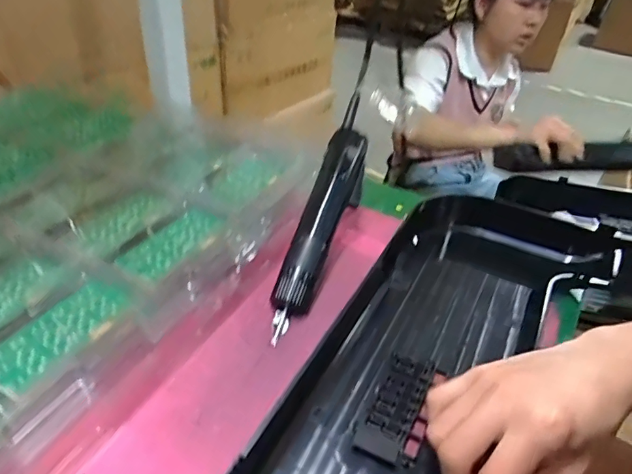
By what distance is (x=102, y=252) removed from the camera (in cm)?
39.7

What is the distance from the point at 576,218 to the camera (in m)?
0.883

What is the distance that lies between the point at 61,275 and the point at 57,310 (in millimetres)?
37

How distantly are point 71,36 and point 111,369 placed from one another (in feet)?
2.933

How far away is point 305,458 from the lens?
12.29 inches

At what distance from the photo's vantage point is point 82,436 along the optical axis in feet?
1.009

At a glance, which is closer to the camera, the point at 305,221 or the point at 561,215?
the point at 305,221

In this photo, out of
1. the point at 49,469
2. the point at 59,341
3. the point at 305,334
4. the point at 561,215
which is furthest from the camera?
the point at 561,215

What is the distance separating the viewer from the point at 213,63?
4.387 feet

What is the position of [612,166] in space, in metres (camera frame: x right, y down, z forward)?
(0.452, -0.108, 0.750)

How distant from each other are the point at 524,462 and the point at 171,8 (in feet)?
2.009

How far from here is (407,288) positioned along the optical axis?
458 millimetres

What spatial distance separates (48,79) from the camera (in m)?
1.002

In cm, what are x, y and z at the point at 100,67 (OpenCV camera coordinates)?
(-45.1, -35.4, 103.0)

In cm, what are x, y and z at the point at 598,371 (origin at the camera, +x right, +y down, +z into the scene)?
(16.8, 8.0, 29.2)

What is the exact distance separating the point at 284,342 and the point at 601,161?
0.604 meters

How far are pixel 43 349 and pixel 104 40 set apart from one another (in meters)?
0.876

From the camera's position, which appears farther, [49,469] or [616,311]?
[616,311]

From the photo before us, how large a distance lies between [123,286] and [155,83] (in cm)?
39.9

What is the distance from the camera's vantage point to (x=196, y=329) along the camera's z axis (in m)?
0.392

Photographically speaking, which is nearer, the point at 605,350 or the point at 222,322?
the point at 605,350

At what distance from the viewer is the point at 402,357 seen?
377 millimetres

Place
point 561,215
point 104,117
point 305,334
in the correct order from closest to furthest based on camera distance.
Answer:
1. point 305,334
2. point 104,117
3. point 561,215
